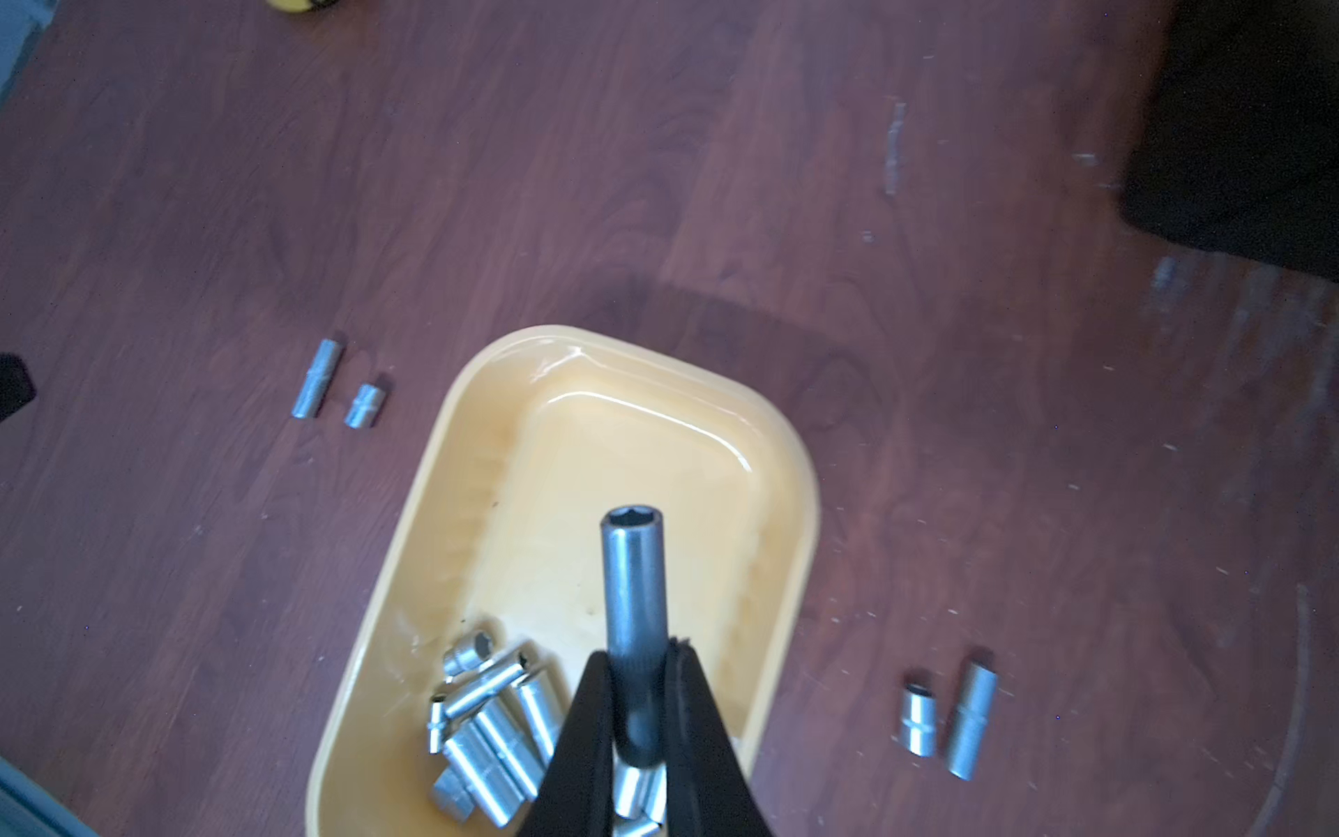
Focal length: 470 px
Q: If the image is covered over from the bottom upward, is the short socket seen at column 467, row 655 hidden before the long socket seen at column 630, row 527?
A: Yes
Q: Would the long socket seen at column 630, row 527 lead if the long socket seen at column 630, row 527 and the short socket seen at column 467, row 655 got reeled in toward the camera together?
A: Yes
